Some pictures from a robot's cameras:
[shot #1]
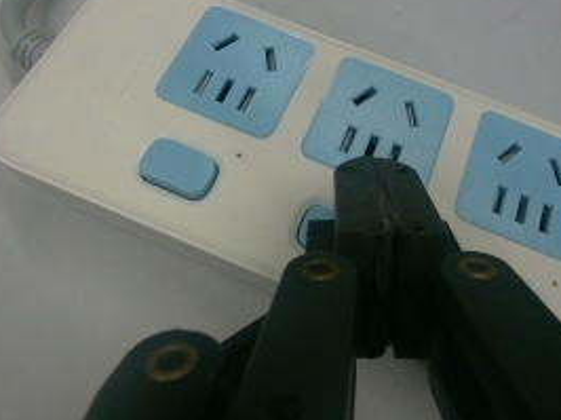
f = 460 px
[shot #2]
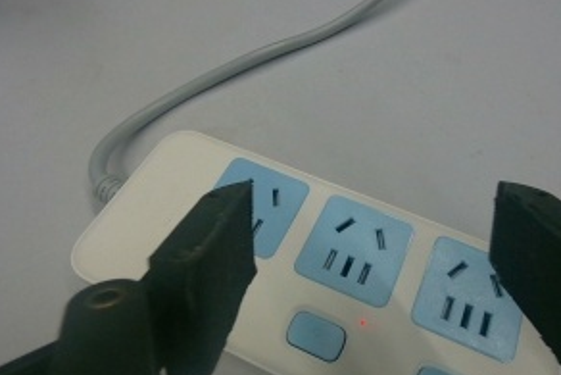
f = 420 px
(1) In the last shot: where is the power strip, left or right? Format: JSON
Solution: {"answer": "right"}
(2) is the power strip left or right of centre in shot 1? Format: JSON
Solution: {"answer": "left"}
